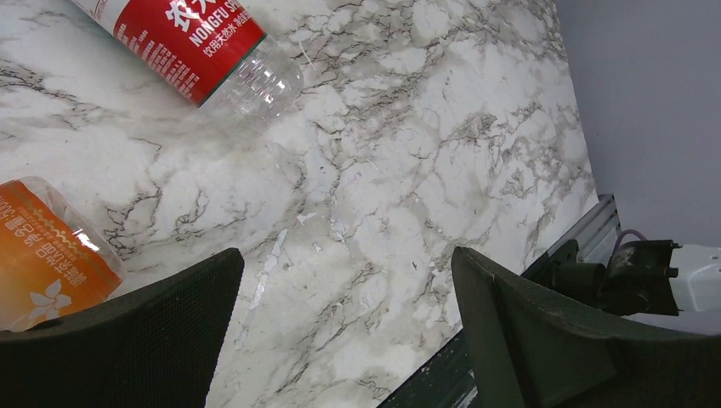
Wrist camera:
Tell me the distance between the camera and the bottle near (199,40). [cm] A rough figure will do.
From the lens, the bottle near (199,40) is about 19 centimetres away.
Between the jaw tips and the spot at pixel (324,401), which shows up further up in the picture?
The jaw tips are further up in the picture.
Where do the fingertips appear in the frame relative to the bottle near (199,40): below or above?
The fingertips appear below the bottle near (199,40) in the frame.
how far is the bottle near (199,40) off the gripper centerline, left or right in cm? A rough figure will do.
The lateral move that lines the hand up with the bottle near (199,40) is 8 centimetres left.
